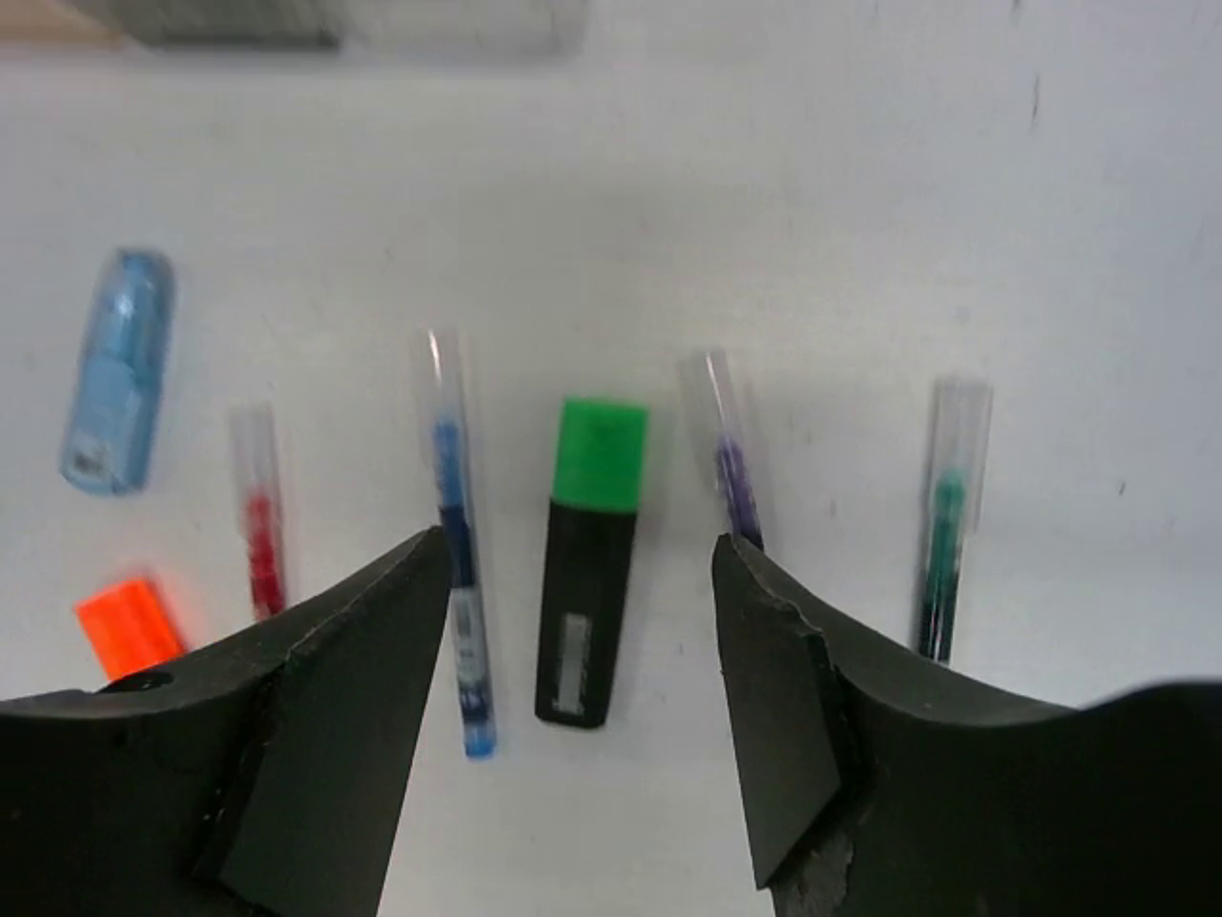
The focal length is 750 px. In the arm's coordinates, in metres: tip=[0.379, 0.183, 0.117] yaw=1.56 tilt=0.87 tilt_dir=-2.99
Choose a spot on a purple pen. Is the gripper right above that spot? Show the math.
Purple pen: at (707, 373)
Going straight down, the gripper lands at: (643, 515)
Gap right in the picture ~ 0.019 m
Gap up in the picture ~ 0.044 m
Picture right, in the arm's axes = (cos(yaw), sin(yaw)) = (cos(1.56), sin(1.56)) = (0.011, 1.000)
Picture up, in the arm's axes = (-sin(yaw), cos(yaw)) = (-1.000, 0.011)
Move = gap right * picture right + gap up * picture up = 0.019 * (0.011, 1.000) + 0.044 * (-1.000, 0.011) = (-0.044, 0.019) m
Target = tip + move = (0.379, 0.183) + (-0.044, 0.019) = (0.335, 0.202) m
Length of the move = sqrt((-0.044)**2 + 0.019**2) = 0.048 m
Lined up (within 0.02 m)? 0.048 >= 0.02, so no
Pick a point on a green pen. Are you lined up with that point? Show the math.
Green pen: at (961, 400)
Going straight down, the gripper lands at: (643, 515)
Gap right in the picture ~ 0.095 m
Gap up in the picture ~ 0.036 m
Picture right, in the arm's axes = (cos(yaw), sin(yaw)) = (cos(1.56), sin(1.56)) = (0.011, 1.000)
Picture up, in the arm's axes = (-sin(yaw), cos(yaw)) = (-1.000, 0.011)
Move = gap right * picture right + gap up * picture up = 0.095 * (0.011, 1.000) + 0.036 * (-1.000, 0.011) = (-0.035, 0.095) m
Target = tip + move = (0.379, 0.183) + (-0.035, 0.095) = (0.344, 0.278) m
Length of the move = sqrt((-0.035)**2 + 0.095**2) = 0.101 m
Lined up (within 0.02 m)? 0.101 >= 0.02, so no
